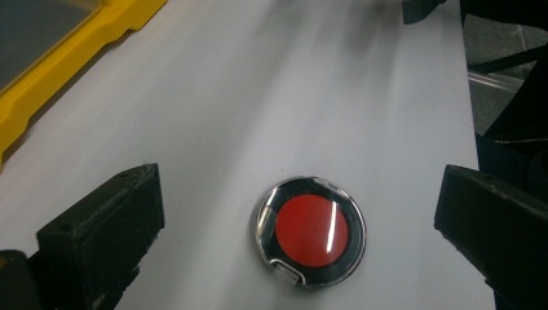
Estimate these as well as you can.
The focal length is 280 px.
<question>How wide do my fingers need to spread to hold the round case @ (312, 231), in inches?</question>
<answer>2.4 in.</answer>
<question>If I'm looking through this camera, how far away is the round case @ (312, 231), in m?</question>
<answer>0.154 m.</answer>
